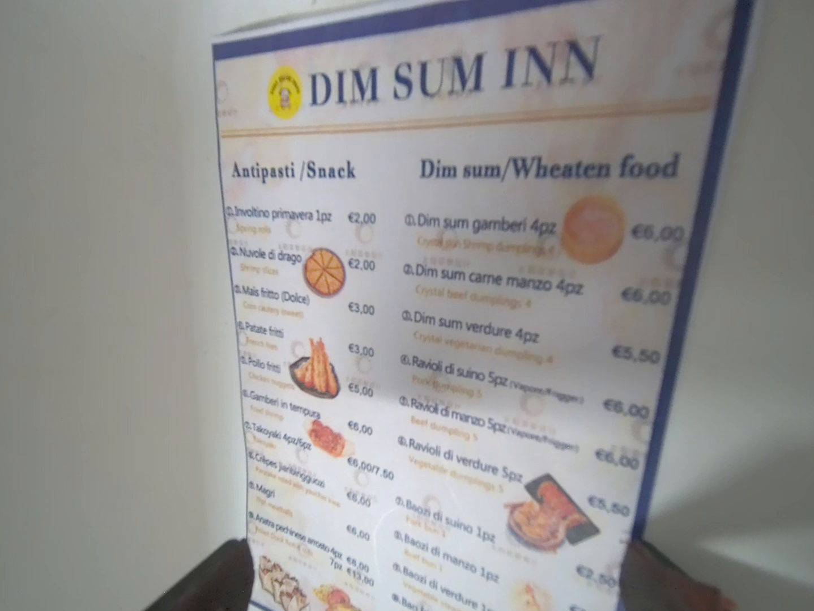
[INFO] left-right and up-down from the gripper's centerline to the DIM SUM INN menu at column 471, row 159: right: 6 millimeters and up: 83 millimeters
